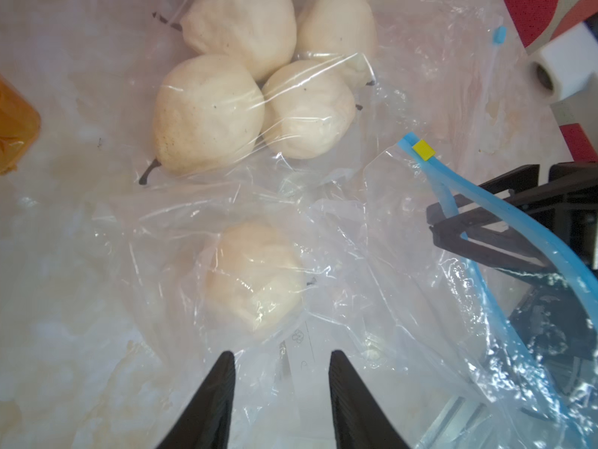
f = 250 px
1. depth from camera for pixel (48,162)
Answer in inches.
Depth: 6.8 inches.
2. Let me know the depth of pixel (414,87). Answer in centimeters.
Estimated at 32.5 centimeters.
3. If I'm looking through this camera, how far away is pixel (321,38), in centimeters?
19.6 centimeters, roughly.
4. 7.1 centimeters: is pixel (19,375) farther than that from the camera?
yes
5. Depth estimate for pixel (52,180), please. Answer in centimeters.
Roughly 17.4 centimeters.
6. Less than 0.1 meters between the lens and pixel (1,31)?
no
